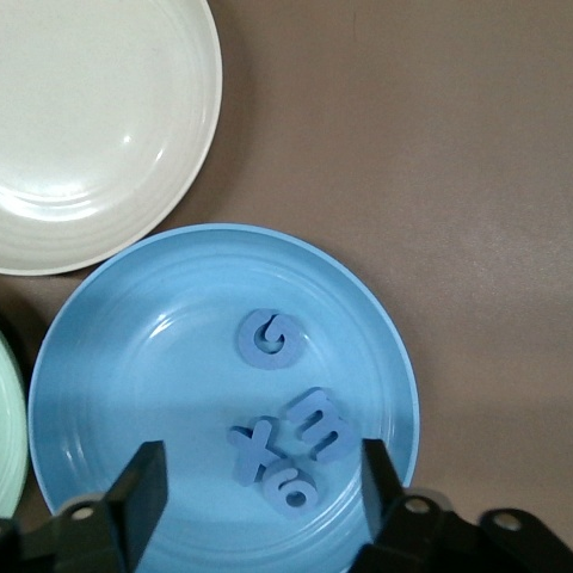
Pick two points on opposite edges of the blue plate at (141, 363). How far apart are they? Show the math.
Real size ~ 19.6 cm
Edges: (30, 398), (417, 398)
Apparent size = 417 - 30 = 387 px
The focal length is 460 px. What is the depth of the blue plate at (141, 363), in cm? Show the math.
Depth = focal length * real size / apparent size = 460 * 19.6 / 387 = 23.3 cm
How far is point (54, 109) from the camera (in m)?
0.258
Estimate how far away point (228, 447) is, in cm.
25.5
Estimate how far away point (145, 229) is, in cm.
23.6
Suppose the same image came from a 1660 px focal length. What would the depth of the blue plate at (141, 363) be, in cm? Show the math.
Depth = focal length * real size / apparent size = 1660 * 19.6 / 387 = 84.1 cm
